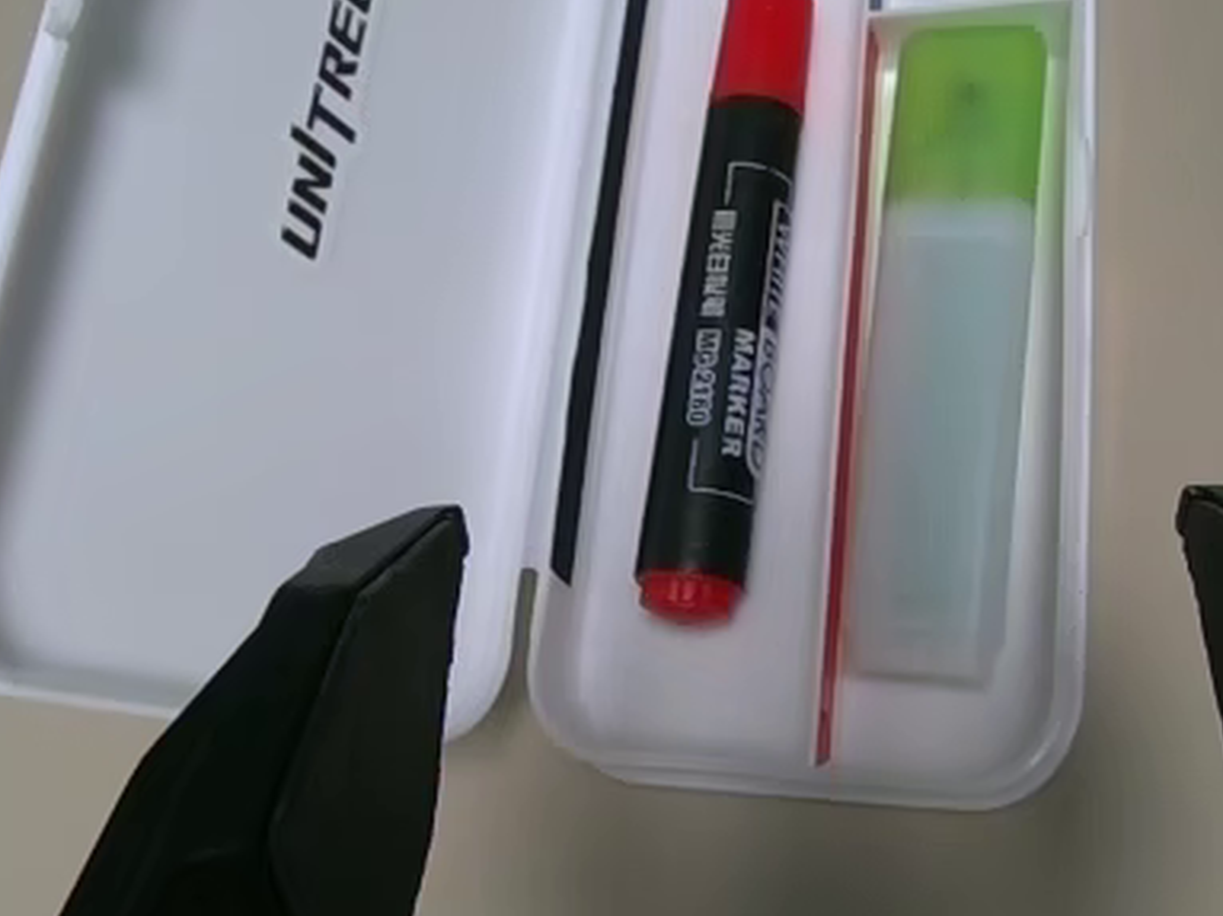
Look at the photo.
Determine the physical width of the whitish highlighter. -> Around 25 mm
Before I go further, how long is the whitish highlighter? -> Around 113 mm
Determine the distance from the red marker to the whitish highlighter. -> Around 37 mm
